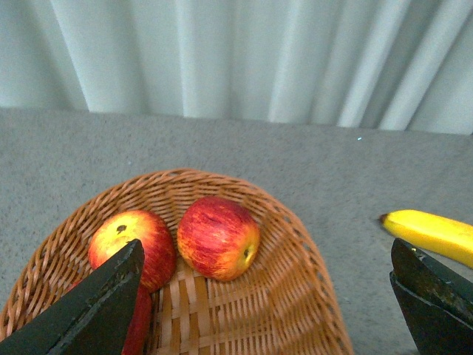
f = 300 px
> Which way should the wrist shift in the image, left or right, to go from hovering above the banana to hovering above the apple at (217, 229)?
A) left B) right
A) left
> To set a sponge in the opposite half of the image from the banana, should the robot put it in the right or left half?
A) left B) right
A) left
